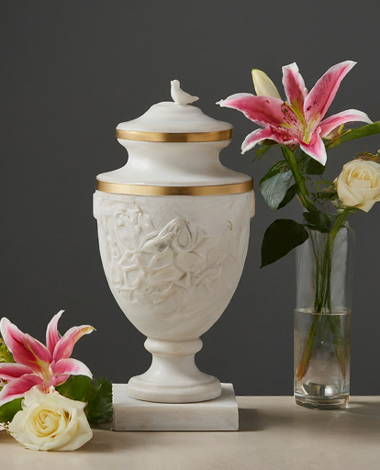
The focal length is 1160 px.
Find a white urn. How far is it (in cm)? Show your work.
Location: (173, 240)
Edge pixels: (173, 83), (173, 400)
Size in the image = 400 - 83 = 317 px
Real size ≈ 32.6 cm
Distance = focal length * real size / size in the image = 1160 * 32.6 / 317 = 119.3 cm
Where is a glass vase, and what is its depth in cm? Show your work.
Location: (323, 320)
Edge pixels: (319, 408), (327, 234)
Size in the image = sqrt((327 - 319)^2 + (408 - 234)^2) = 174 px
Real size ≈ 18.9 cm
Distance = focal length * real size / size in the image = 1160 * 18.9 / 174 = 126.0 cm
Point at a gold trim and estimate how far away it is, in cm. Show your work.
Location: (174, 189)
Edge pixels: (95, 187), (251, 189)
Size in the image = sqrt((251 - 95)^2 + (189 - 187)^2) = 156 px
Real size ≈ 15.8 cm
Distance = focal length * real size / size in the image = 1160 * 15.8 / 156 = 117.5 cm
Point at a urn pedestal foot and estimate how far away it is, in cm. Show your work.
Location: (173, 374)
Edge pixels: (132, 377), (219, 382)
Size in the image = sqrt((219 - 132)^2 + (382 - 377)^2) = 87 px
Real size ≈ 9.3 cm
Distance = focal length * real size / size in the image = 1160 * 9.3 / 87 = 124.0 cm
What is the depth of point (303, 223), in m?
1.251
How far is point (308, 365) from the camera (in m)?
1.255
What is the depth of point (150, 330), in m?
1.221
